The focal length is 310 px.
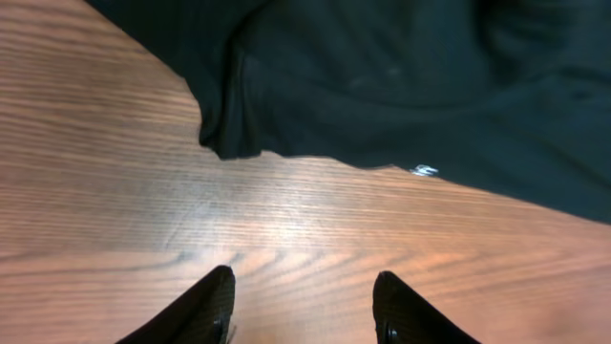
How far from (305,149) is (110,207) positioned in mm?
127

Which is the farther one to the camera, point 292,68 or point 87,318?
point 87,318

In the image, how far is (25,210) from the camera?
0.181 meters

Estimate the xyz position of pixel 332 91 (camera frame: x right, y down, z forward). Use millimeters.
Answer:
(16, -48, 184)

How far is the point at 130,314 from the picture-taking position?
0.745 feet

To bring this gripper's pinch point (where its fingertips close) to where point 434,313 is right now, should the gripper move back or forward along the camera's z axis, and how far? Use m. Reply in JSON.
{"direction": "back", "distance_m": 0.030}

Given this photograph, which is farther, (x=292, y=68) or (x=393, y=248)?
(x=393, y=248)

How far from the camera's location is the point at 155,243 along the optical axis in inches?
8.15

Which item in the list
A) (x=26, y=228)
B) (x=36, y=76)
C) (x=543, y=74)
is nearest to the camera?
(x=36, y=76)

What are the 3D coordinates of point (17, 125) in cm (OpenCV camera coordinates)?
(-15.3, -2.5, 16.3)

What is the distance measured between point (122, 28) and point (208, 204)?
0.357 feet

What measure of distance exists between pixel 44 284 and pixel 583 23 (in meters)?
0.396

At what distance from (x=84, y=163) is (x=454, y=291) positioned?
316mm

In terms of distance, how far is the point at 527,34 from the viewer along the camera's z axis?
0.641 ft

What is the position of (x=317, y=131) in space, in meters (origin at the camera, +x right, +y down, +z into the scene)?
(0.007, -0.026, 0.193)

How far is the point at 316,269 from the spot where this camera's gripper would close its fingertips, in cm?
15.6

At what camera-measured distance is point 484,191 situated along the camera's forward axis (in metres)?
0.248

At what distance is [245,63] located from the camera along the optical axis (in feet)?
0.554

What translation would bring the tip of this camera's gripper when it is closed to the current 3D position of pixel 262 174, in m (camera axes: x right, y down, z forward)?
(-0.028, -0.033, 0.107)

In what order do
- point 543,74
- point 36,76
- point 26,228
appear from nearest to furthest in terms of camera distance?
point 36,76 < point 26,228 < point 543,74

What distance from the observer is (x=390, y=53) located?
0.186m

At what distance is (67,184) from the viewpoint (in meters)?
0.180

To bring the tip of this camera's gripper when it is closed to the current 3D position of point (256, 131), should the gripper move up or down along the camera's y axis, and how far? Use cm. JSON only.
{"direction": "up", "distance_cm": 5.8}

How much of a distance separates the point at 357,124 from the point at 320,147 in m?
0.028

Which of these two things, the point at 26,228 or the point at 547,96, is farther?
the point at 547,96

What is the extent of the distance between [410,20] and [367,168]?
0.095 metres

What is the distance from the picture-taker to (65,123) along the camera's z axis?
0.167 m
